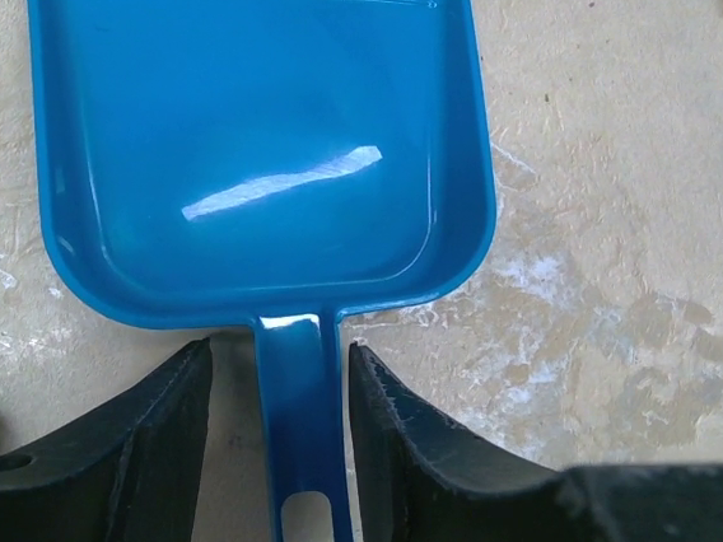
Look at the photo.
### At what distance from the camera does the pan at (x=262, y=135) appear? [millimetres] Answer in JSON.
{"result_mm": 153}

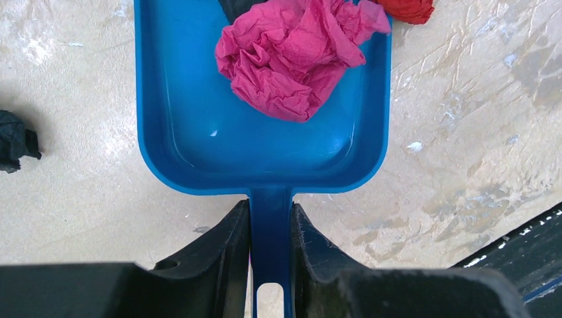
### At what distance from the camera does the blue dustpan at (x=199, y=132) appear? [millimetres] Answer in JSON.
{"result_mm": 148}

